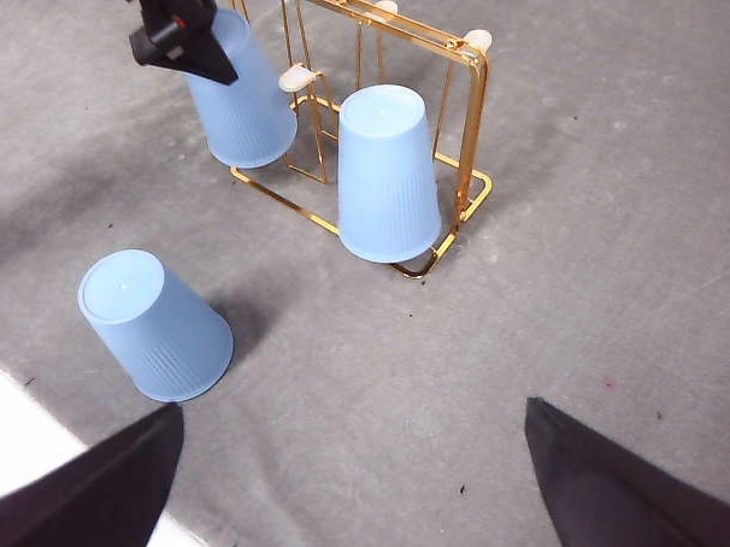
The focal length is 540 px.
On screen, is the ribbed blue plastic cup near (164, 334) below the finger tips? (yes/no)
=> no
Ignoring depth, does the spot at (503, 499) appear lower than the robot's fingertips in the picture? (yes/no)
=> yes
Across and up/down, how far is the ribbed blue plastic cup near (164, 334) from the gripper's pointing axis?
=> left 12.6 cm, then down 8.7 cm
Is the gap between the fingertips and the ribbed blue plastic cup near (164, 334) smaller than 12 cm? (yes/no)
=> no
